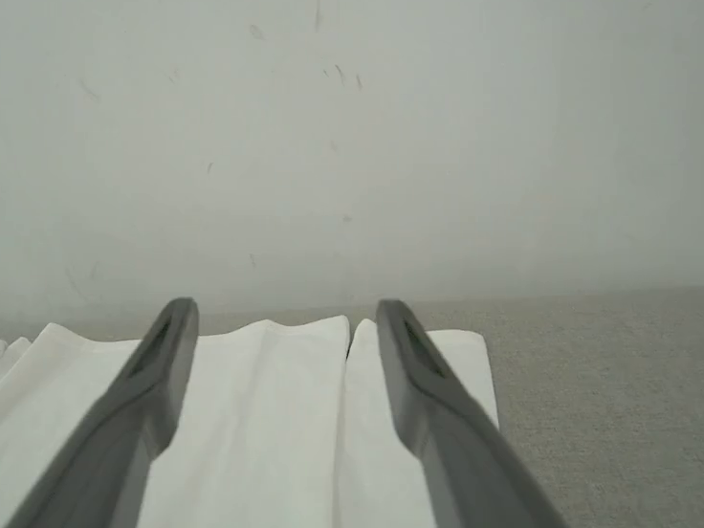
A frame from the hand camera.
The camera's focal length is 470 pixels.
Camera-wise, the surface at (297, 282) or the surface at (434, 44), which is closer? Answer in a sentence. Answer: Pretty sure it's the surface at (434, 44).
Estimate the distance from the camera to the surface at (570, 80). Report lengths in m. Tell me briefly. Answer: About 0.504 m.
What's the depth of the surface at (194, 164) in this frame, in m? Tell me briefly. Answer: 0.522 m.
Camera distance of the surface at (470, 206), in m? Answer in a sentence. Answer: It's roughly 0.559 m from the lens.
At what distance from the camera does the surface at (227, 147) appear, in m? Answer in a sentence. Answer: It's 0.516 m away.
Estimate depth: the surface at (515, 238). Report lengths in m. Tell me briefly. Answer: Somewhere near 0.578 m.
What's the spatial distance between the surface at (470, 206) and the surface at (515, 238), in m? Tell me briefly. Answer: 0.069 m
